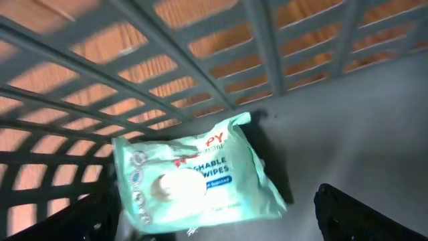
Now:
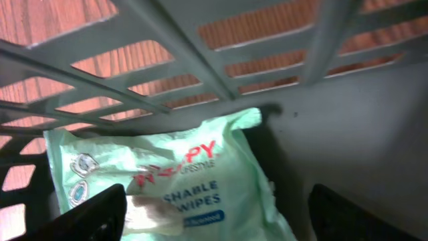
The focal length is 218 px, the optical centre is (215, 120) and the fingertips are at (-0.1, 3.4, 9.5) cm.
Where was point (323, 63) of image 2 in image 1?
[280, 82]
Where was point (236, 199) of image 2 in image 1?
[238, 168]
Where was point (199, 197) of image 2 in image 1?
[215, 167]
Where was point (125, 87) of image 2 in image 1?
[169, 102]
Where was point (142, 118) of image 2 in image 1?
[175, 126]
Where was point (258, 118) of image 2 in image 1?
[249, 117]
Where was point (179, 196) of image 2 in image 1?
[203, 166]
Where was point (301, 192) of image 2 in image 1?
[284, 170]
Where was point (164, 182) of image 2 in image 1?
[192, 161]
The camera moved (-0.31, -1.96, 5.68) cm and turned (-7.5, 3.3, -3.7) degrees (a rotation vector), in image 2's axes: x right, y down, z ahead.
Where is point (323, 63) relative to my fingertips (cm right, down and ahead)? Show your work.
In image 1: (280, 82)
Lens distortion: small
Without the rotation = (280, 82) rotated by (7.5, -3.3, 3.7) degrees = (272, 57)
Parallax in x = 272 - 323 = -51 px
Pixels from centre = 272 - 215 = 57 px
Depth = (focal length · move right - pixels from centre · move ahead) / parallax = (218 · (-0.31) - 57 · 5.68) / (-51) = (-67.58 - 323.76) / (-51) = -391.34 / (-51) = 7.7 cm
Right of the camera = (x - centre x) · depth / focal length = (323 - 215) · 7.7 / 218 = 3.8 cm
Down from the camera = (y - centre y) · depth / focal length = (63 - 120) · 7.7 / 218 = -2.0 cm
From the fingertips = (right, down, depth) - fingertips = (3.8, -2.0, 7.7) - (-0.1, 3.4, 9.5) = (3.9, -5.4, -1.8) cm
Would closing now pinch that exact spot? no
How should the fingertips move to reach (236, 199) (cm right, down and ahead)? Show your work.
In image 1: (238, 168)
Lens distortion: small
Without the rotation = (238, 168) rotated by (7.5, -3.3, 3.7) degrees = (223, 140)
Parallax in y = 140 - 199 = -59 px
Pixels from centre = 140 - 120 = 20 px
Depth = (focal length · move down - pixels from centre · move ahead) / parallax = (218 · (-1.96) - 20 · 5.68) / (-59) = (-427.28 - 113.6) / (-59) = -540.88 / (-59) = 9.2 cm
Right of the camera = (x - centre x) · depth / focal length = (236 - 215) · 9.2 / 218 = 0.9 cm
Down from the camera = (y - centre y) · depth / focal length = (199 - 120) · 9.2 / 218 = 3.3 cm
From the fingertips = (right, down, depth) - fingertips = (0.9, 3.3, 9.2) - (-0.1, 3.4, 9.5) = (1.0, -0.1, -0.3) cm
Would closing now pinch that exact spot? yes
